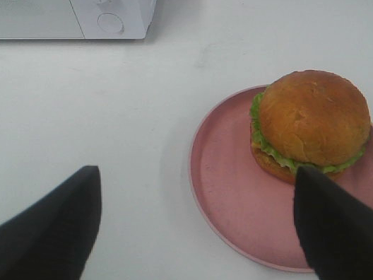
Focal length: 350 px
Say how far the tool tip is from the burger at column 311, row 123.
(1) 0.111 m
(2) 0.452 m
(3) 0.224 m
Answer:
3
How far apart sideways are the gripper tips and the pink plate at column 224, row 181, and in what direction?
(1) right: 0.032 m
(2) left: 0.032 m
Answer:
1
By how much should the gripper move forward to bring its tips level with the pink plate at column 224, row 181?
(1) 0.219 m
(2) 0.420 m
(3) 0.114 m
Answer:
1
